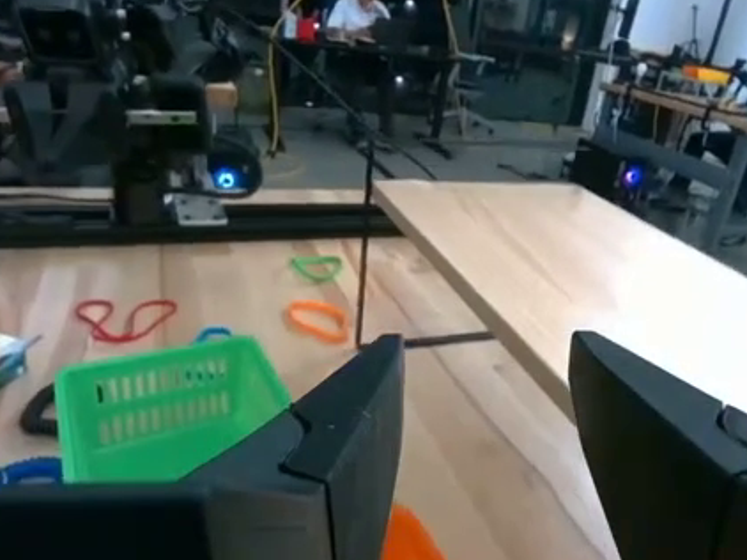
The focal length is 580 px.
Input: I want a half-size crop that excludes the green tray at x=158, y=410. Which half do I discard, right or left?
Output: Left.
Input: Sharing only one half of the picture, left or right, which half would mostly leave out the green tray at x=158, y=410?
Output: Right.
